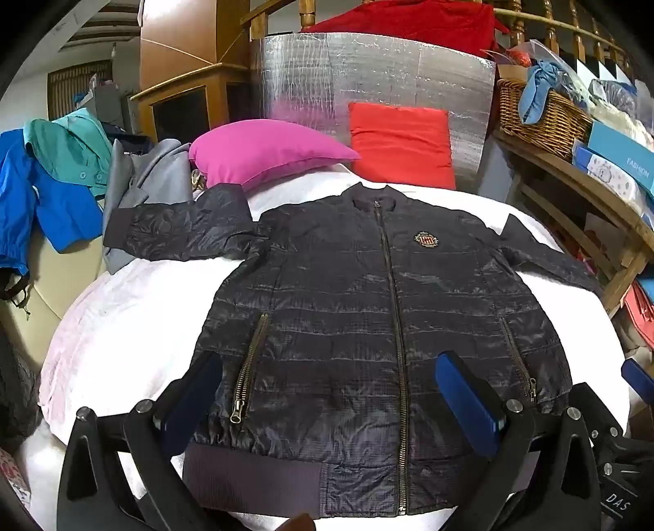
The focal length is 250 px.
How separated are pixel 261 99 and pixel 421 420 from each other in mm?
1223

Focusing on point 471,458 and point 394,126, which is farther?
point 394,126

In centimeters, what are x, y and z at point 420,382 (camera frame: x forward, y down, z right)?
(23.6, 10.8, 9.7)

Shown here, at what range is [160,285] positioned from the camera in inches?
15.21

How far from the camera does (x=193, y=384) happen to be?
0.250 feet

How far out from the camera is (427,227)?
0.479 m

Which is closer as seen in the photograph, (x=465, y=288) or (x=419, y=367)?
(x=419, y=367)

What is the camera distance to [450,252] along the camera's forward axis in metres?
0.408

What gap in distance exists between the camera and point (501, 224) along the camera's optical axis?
21.41 inches

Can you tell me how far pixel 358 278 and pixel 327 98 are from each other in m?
0.937

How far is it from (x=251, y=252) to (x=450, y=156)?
34.01 inches

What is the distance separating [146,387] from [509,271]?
586mm

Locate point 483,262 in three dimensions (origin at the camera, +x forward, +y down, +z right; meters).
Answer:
(0.377, -0.030, 0.272)

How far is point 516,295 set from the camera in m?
0.317

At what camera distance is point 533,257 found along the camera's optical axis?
352 mm

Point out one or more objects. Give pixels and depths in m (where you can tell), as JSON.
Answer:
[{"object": "white-covered bed", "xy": [135, 327], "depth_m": 0.316}, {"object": "pink pillow", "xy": [266, 155], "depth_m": 0.531}, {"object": "black quilted zip jacket", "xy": [368, 311], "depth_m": 0.316}, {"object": "silver foil panel", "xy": [368, 82], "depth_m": 0.803}, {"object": "red pillow", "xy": [403, 143], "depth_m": 0.827}, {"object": "wicker basket", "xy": [544, 119]}]

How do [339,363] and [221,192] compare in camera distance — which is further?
[221,192]

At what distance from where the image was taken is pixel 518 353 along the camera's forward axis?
24.8cm
